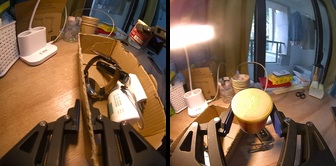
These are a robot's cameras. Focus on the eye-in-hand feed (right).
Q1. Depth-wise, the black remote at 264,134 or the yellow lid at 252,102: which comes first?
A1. Pretty sure it's the yellow lid.

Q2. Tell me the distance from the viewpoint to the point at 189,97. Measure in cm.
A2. 24.0cm from the camera.

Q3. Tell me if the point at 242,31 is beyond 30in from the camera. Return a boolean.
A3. false

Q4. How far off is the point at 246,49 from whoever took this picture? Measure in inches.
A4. 15.4in or so.

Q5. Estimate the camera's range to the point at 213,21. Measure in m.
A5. 0.250m, roughly.

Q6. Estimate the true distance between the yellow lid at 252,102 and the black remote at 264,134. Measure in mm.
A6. That's roughly 154mm.

